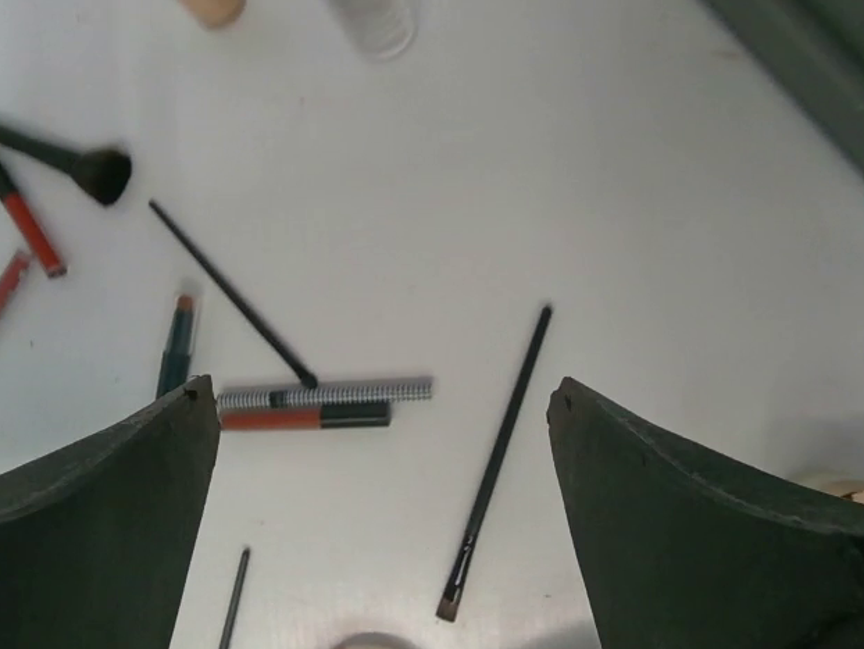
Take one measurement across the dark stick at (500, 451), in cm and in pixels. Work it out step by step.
Actual span ≈ 17.6 cm
Edge pixels: (444, 620), (549, 306)
Span in the image = √((549 - 444)² + (620 - 306)²) = 331 px
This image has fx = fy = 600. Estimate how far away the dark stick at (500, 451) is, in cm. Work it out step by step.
Depth = focal length · actual span / span in the image = 600 · 17.6 / 331 = 31.9 cm
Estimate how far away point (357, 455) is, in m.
0.339
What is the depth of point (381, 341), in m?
0.341
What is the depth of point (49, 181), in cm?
40.8
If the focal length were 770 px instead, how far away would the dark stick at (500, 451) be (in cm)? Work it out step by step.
Depth = focal length · actual span / span in the image = 770 · 17.6 / 331 = 40.9 cm
